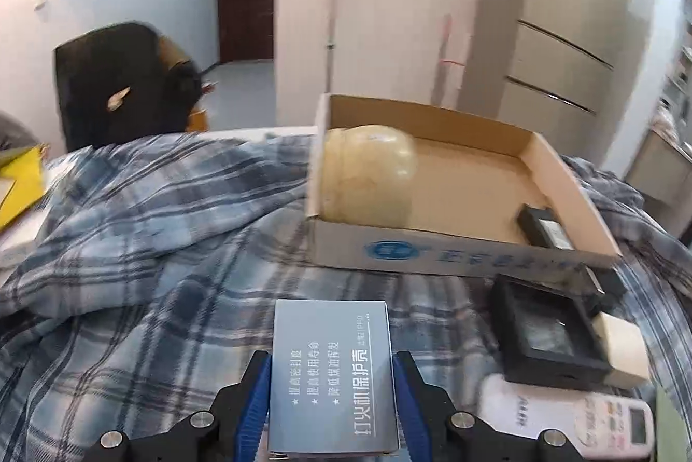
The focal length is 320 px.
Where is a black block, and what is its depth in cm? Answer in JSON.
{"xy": [545, 229], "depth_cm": 20.8}
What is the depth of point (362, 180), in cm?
15.4
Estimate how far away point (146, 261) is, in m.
0.159
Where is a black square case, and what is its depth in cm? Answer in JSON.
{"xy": [548, 336], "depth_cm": 15.9}
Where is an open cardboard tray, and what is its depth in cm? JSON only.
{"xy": [566, 185], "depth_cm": 23.5}
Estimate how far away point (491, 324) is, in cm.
16.7
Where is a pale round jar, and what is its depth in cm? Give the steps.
Location: (366, 177)
Opposite edges: (320, 169), (413, 180)
Size in pixels = sqrt((413 - 320)^2 + (180 - 169)^2) = 94 px
Real size: about 4.8 cm
Depth = focal length * real size / size in pixels = 320 * 4.8 / 94 = 16.3 cm
